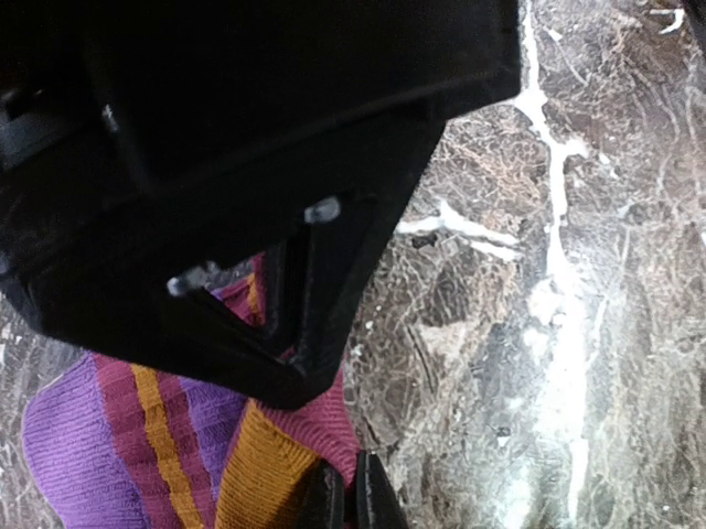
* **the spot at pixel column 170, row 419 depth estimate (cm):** 10.6
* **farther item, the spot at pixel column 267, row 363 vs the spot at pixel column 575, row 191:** spot at pixel column 575, row 191
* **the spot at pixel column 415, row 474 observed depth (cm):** 10.0
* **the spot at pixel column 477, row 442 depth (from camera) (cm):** 10.0
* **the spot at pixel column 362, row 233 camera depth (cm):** 6.1
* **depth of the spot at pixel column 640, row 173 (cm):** 11.6
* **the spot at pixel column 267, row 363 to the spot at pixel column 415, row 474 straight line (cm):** 6.1
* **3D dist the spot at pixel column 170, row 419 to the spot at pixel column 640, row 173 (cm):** 19.4
